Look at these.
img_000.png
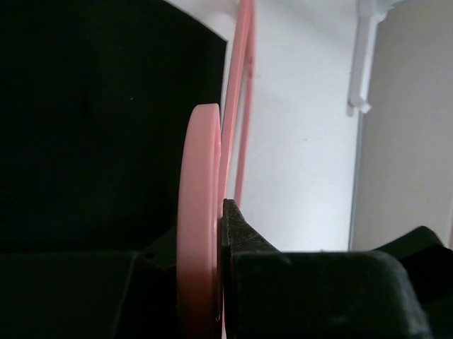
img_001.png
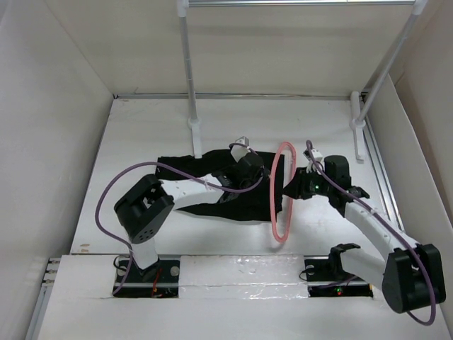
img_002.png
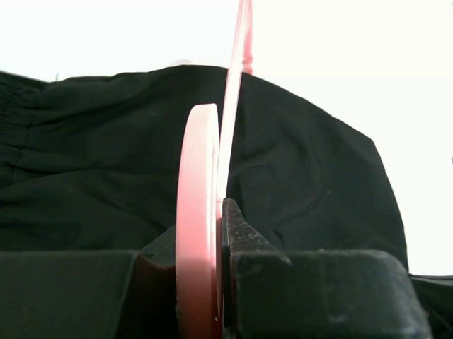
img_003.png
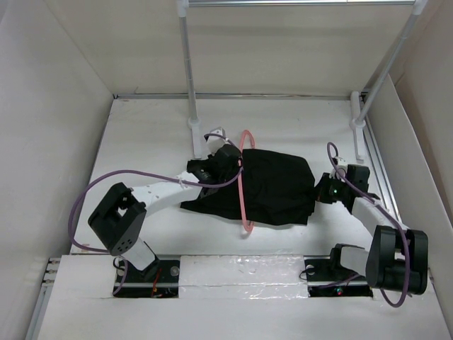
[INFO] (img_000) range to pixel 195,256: 2.4 in
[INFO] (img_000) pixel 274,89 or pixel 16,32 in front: Pixel 16,32
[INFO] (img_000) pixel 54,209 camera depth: 6.6 in
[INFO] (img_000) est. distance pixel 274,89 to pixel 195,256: 11.8 in
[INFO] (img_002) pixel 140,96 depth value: 9.2 in
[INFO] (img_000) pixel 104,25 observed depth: 7.2 in
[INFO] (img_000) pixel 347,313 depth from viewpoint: 1.2 in
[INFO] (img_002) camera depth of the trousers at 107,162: 8.3 in
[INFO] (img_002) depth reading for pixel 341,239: 12.3 in
